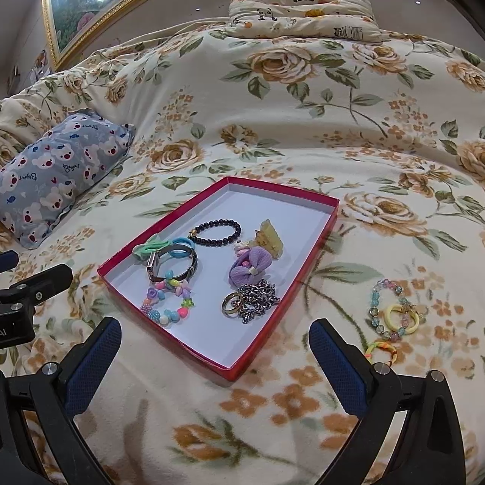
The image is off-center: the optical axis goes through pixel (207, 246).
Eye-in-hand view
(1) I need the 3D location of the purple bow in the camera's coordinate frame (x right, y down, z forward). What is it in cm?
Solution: (4.4, 0.6, 23.9)
